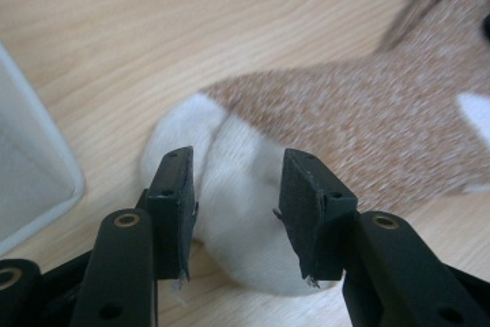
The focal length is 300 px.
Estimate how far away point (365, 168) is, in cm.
16.3
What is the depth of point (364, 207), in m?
0.155
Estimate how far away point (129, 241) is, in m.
0.063
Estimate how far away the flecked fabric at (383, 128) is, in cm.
18.3
